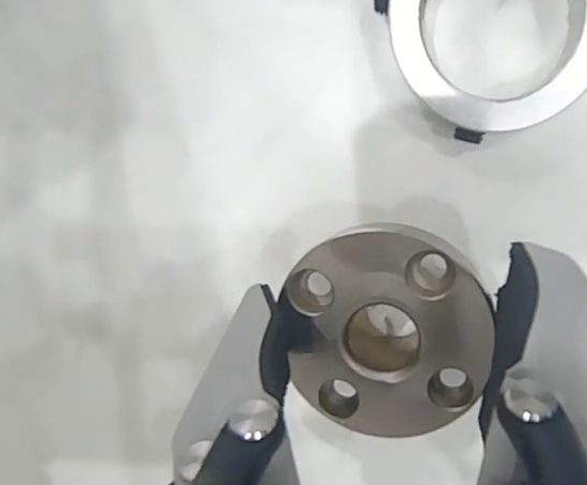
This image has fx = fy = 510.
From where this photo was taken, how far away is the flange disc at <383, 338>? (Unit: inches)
5 inches
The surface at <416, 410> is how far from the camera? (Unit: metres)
0.11 metres
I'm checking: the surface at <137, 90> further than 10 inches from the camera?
No
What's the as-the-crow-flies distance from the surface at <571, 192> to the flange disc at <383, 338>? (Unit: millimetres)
62 millimetres
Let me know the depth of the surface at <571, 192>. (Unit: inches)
5 inches
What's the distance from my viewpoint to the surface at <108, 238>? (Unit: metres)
0.17 metres
